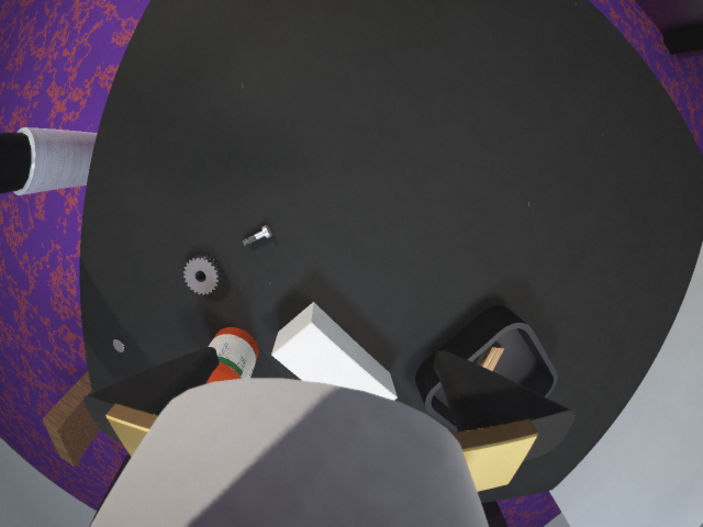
Distance, please: fingertips to the block located at (328, 355). 16.0 centimeters
Left or right of the claw is the tray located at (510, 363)? right
Compute the depth of the bolt in camera coordinates. 25.5 centimeters
Check: the coin lies to the left of the end effector? Write 1 for yes and 0 for no. 1
Fingertip proximity: the block located at (490, 356) or the gear? the gear
how much to nudge the hand left or right for the bolt 7.2 centimeters to the left
